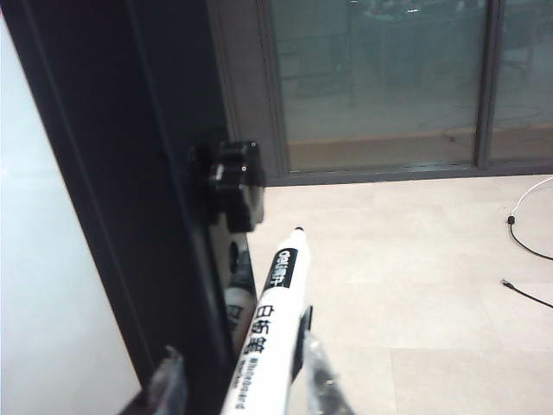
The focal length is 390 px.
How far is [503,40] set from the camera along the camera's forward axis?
181.5cm

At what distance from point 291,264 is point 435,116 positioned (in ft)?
6.83

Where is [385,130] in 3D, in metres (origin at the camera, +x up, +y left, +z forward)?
(0.396, -0.549, 2.070)

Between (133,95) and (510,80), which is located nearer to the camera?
(133,95)

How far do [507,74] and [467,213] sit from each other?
0.70 m

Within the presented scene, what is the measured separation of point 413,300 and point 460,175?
105.3 cm

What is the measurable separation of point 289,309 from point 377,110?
2.04m

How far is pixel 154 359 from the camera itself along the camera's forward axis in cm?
10.1

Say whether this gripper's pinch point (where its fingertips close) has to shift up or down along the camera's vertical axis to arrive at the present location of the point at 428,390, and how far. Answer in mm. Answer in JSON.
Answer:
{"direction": "down", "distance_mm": 440}

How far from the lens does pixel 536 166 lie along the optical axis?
206.3 cm

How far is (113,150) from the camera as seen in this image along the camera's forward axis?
74 mm

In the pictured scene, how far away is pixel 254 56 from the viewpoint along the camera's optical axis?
193.9 centimetres

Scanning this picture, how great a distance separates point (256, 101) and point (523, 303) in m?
1.47

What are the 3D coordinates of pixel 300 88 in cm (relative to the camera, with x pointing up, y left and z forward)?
(60.4, -9.6, 201.8)

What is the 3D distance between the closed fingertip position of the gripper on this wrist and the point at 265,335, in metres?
0.01

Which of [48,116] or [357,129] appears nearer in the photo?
[48,116]

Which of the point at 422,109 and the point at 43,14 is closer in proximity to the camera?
the point at 43,14

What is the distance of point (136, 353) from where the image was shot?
4.15 inches

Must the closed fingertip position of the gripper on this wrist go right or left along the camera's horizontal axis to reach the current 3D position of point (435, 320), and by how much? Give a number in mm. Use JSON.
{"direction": "right", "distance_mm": 492}

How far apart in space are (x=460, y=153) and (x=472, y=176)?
0.15m

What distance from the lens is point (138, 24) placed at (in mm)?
64

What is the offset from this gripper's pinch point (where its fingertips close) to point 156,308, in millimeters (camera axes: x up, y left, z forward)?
(13, 20, -4)

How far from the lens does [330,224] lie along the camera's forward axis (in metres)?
1.84

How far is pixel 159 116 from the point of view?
71 millimetres

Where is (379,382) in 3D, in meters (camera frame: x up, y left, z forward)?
(-0.473, -0.264, 1.061)
